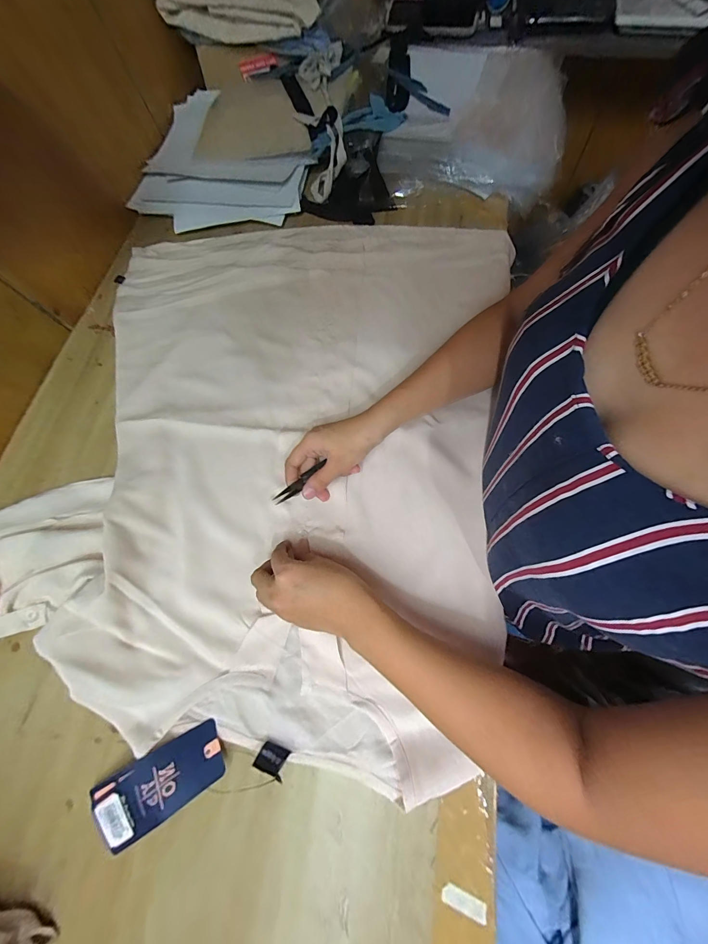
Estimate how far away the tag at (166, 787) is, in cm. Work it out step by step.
Opposite edges: (96, 826), (220, 744)
Real size ≈ 12.6 cm
Size in the image = √((220 − 96)² + (826 − 744)²) = 149 px
Focal length ≈ 340 px
Distance from the camera = focal length × real size / size in the image = 340 × 12.6 / 149 = 28.8 cm
